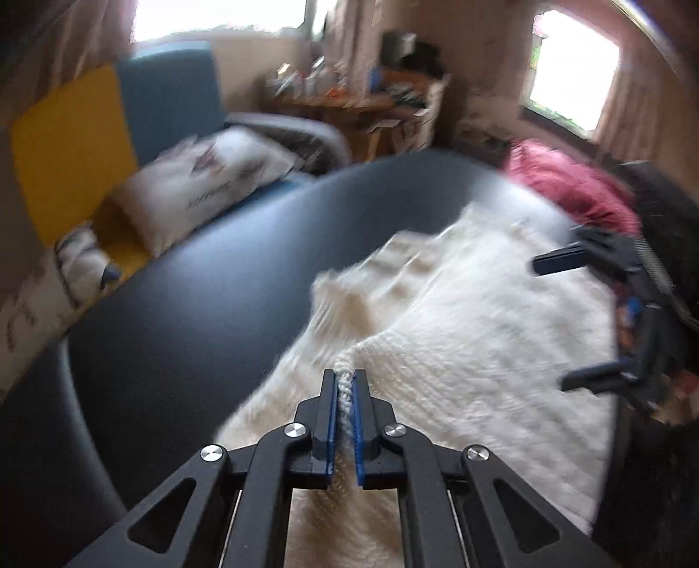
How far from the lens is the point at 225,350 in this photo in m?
0.192

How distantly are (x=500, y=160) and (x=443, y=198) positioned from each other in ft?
7.835

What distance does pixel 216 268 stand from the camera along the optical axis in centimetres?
24.8

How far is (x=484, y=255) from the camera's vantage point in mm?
252

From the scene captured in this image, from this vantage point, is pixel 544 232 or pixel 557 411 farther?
pixel 544 232

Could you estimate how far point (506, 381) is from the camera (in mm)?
149

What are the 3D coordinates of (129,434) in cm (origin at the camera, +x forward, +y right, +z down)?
(13.6, -16.0, 9.7)

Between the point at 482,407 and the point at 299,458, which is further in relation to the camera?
the point at 482,407

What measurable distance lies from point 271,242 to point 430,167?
40.4 centimetres

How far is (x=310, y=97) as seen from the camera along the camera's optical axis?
3.284 feet

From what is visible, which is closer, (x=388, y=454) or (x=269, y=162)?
(x=388, y=454)

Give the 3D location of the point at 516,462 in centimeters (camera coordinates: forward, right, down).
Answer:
(11.1, 9.9, 9.0)

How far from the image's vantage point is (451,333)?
176 mm

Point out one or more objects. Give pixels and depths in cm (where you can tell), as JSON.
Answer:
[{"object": "sweater", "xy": [458, 350], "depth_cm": 16.5}, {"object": "cluttered wooden desk", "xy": [362, 100]}, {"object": "red garment", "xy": [564, 183]}]

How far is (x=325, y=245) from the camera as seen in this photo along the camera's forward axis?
283mm

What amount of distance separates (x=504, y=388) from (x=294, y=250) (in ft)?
0.753

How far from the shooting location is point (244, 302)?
0.224 metres

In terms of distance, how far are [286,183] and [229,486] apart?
84.5 cm
